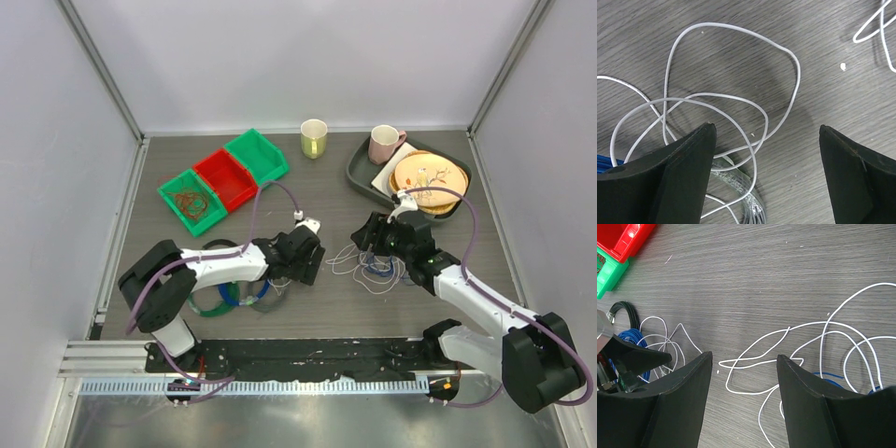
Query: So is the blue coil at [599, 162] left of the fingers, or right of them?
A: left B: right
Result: A: left
